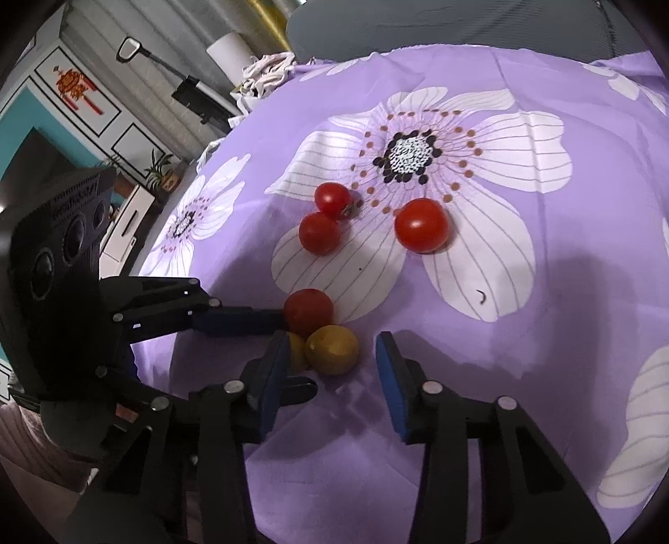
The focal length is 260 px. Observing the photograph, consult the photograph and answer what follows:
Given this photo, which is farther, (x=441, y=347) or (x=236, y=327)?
(x=236, y=327)

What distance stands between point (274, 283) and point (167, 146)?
248.5 cm

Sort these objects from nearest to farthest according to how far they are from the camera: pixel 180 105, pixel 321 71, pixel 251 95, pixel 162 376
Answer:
pixel 162 376
pixel 321 71
pixel 251 95
pixel 180 105

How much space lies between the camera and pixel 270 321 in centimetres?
14.7

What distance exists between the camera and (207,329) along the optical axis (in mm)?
134

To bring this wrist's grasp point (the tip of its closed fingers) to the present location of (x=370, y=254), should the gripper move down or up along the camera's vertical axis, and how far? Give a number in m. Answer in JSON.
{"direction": "up", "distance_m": 0.049}

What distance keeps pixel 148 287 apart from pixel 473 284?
19.6cm

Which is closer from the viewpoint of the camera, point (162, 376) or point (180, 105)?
point (162, 376)

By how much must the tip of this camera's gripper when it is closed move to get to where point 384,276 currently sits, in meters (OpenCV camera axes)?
(0.027, -0.035, 0.021)

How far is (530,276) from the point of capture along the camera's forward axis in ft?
0.335

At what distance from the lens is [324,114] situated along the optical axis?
280 mm

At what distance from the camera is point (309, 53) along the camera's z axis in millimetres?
473

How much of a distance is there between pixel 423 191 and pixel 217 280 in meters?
0.163

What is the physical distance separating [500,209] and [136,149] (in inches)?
101.68

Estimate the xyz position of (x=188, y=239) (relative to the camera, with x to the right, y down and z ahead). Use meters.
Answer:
(-0.188, -0.044, 0.287)

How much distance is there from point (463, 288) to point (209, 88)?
4.819 ft

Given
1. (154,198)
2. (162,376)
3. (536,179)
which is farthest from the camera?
(154,198)

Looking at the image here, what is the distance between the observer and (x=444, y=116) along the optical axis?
15.5 centimetres

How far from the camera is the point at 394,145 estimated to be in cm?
17.6

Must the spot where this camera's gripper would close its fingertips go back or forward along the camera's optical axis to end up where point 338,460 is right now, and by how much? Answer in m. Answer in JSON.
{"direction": "back", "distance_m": 0.028}

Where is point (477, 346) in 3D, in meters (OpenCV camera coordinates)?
(0.067, 0.035, 0.105)

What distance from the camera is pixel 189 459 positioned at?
6.2 centimetres

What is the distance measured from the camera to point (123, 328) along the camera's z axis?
98 millimetres

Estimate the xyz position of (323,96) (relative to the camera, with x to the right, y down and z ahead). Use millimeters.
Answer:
(-20, -270, 323)

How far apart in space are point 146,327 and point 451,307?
166 mm

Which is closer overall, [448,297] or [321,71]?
[448,297]

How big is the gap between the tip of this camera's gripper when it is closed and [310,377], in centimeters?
2.7
